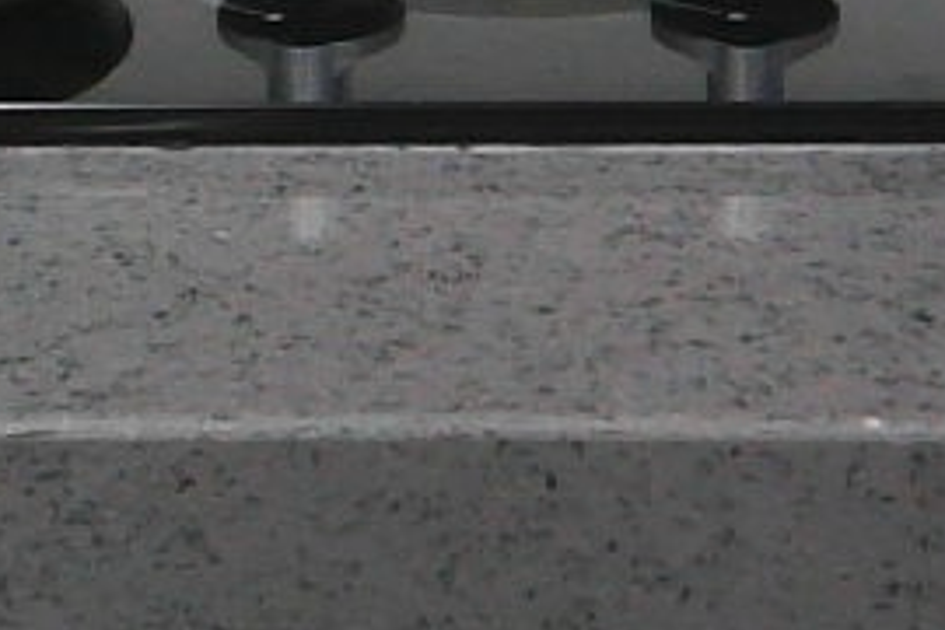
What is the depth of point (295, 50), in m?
0.361
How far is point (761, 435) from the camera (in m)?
0.233
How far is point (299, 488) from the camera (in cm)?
23.6
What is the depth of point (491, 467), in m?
0.234
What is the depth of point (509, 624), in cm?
24.5
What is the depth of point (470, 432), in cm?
23.4
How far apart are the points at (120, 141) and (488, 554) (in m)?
0.113
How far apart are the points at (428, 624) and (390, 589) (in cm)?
0.8
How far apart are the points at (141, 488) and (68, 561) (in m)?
0.017
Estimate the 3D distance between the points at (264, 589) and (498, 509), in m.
0.036
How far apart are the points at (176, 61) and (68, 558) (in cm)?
63.9
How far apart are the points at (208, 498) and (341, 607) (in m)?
0.026
